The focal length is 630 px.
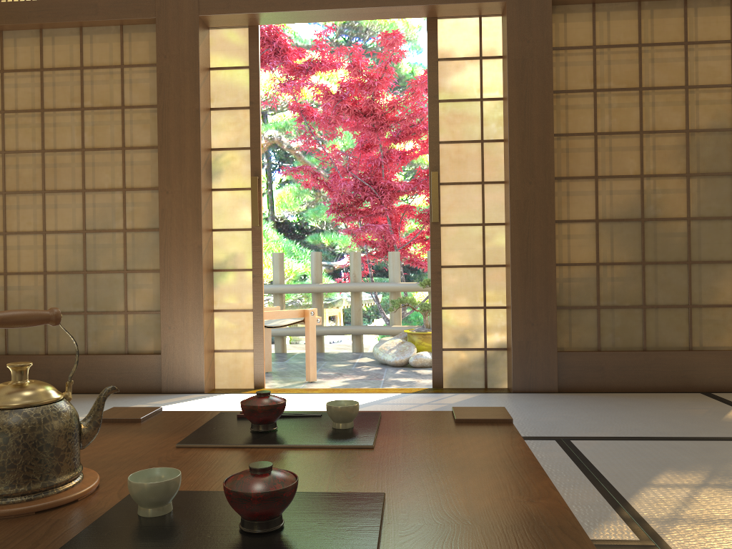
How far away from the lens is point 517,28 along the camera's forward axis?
3593 mm

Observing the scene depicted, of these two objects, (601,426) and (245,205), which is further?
(245,205)

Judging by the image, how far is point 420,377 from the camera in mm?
4845

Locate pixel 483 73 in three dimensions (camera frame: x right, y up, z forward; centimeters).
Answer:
(71, 120, 381)

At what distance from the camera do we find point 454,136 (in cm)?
382

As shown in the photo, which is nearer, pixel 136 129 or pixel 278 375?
pixel 136 129

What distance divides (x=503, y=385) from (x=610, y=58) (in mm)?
2003

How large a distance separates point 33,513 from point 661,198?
3.55 m

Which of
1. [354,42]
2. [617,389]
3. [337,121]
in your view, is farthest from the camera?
[354,42]

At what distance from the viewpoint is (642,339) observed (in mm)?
3635

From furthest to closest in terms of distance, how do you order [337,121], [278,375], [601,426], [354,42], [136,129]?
[354,42]
[337,121]
[278,375]
[136,129]
[601,426]

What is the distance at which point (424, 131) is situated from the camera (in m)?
6.88

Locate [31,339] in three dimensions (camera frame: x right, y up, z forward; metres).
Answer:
(-2.06, -0.40, 3.90)

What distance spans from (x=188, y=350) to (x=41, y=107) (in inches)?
69.2

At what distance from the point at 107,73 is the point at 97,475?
3.40m

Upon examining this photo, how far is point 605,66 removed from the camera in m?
3.65

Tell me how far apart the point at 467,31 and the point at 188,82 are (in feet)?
5.55

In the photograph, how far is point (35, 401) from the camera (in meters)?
0.97

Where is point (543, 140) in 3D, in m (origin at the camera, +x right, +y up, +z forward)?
(1.00, 0.76, 3.58)

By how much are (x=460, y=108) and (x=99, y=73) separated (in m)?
2.21

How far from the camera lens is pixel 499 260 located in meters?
3.80

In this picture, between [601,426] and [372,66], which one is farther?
[372,66]

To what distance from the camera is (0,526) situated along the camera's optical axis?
0.88m
